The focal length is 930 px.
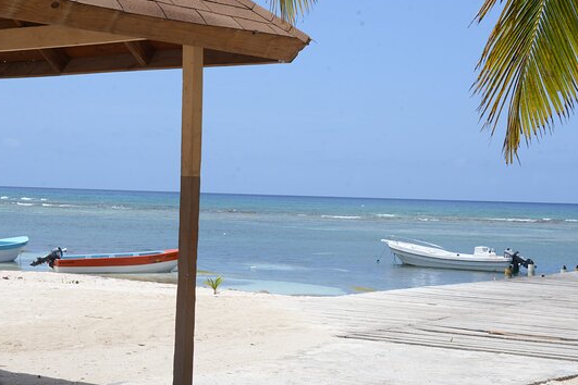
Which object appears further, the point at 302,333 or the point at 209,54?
the point at 302,333

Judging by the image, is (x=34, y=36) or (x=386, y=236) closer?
(x=34, y=36)

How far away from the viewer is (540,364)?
725 cm

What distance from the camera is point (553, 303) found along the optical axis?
1130cm

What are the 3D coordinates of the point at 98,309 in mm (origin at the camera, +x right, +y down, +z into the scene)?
(-2239, 1375, 10847)

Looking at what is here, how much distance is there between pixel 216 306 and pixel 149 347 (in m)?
3.18

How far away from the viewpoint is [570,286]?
44.1 feet

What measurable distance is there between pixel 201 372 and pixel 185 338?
2.09 meters

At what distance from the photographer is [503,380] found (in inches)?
256

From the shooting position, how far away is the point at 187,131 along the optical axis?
183 inches

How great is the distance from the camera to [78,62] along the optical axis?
6380 millimetres

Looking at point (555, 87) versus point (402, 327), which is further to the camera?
point (402, 327)

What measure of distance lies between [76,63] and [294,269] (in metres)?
25.2

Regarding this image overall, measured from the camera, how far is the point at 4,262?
94.5ft

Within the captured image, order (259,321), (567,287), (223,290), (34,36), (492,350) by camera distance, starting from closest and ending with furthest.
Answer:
(34,36)
(492,350)
(259,321)
(567,287)
(223,290)

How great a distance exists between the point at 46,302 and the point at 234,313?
2.52 meters

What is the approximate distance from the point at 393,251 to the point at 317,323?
24.6 meters

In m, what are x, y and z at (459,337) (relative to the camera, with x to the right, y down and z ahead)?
(1.57, 1.34, 8.51)

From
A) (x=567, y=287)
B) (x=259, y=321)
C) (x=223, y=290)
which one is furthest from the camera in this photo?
(x=223, y=290)

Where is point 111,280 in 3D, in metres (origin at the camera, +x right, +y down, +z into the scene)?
(-3.61, 1.78, 18.81)

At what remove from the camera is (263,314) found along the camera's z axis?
405 inches

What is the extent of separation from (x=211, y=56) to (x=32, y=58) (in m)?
1.70

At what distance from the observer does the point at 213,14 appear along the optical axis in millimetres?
4426
